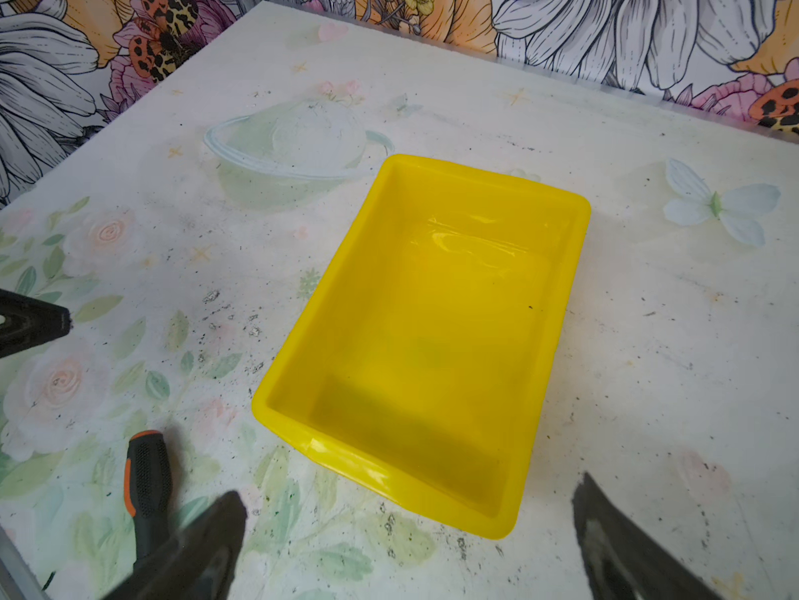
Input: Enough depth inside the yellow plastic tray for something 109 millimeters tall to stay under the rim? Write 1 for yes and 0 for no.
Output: 0
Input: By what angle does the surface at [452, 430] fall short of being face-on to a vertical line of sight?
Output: About 0°.
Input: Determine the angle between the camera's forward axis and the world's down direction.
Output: About 29°.
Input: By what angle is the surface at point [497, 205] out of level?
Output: About 90°.
